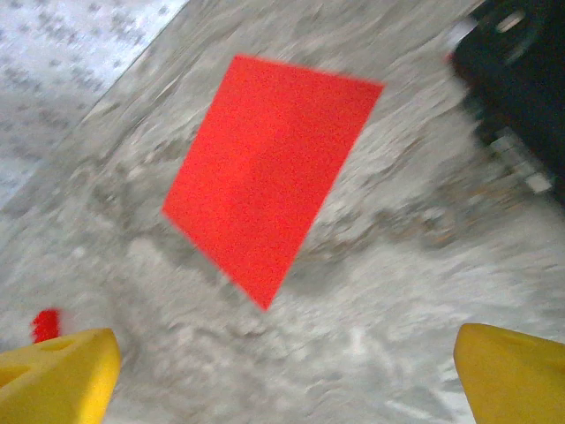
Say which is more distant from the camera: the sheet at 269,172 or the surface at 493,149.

The sheet at 269,172 lies farther out.

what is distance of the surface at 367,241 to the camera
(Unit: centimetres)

Roughly 22.7 centimetres.

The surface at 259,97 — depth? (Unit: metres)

It's about 0.326 metres away.

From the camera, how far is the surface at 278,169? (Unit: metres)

The surface at 278,169 sits about 0.290 metres away.

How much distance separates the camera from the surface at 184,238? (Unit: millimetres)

Roughly 346 millimetres from the viewpoint.

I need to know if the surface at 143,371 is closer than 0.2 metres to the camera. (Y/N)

N.

